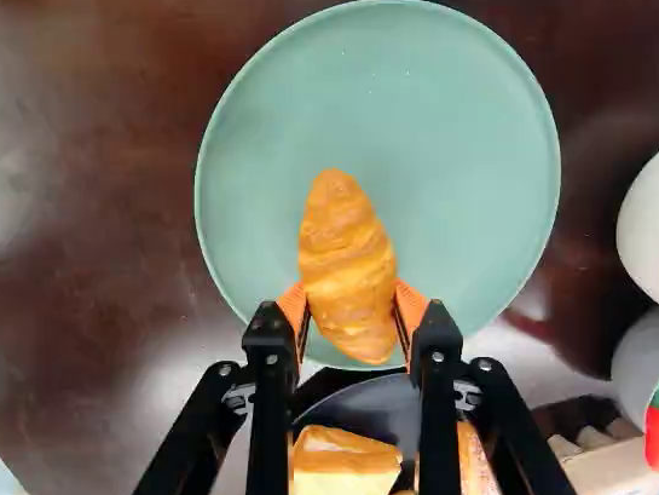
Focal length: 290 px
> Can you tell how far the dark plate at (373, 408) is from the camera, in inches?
The dark plate at (373, 408) sits about 11.0 in away.
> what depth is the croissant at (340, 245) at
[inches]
6.5 in or so.
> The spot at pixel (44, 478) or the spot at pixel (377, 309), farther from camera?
The spot at pixel (44, 478), I'd say.
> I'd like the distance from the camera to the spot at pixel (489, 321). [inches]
Approximately 9.4 in.
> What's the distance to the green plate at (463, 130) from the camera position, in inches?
I'd say 7.5 in.
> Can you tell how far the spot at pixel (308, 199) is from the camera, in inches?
Approximately 6.9 in.
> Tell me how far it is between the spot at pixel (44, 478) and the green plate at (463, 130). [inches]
I get 18.4 in.
